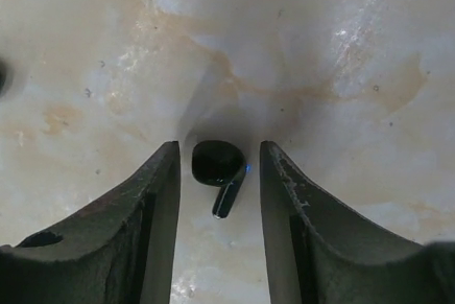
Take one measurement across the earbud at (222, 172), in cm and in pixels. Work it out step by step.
Real size ≈ 2.2 cm
Opposite edges: (207, 141), (235, 197)
Size in pixels = √((235 - 207)² + (197 - 141)²) = 63 px
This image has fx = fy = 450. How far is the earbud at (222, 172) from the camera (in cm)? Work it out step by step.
Distance from the camera = focal length × real size / size in pixels = 450 × 2.2 / 63 = 15.7 cm
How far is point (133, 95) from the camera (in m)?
0.150
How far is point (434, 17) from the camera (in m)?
0.134
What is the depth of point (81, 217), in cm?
8.5
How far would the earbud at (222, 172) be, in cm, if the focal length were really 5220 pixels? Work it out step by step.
Distance from the camera = focal length × real size / size in pixels = 5220 × 2.2 / 63 = 182.3 cm
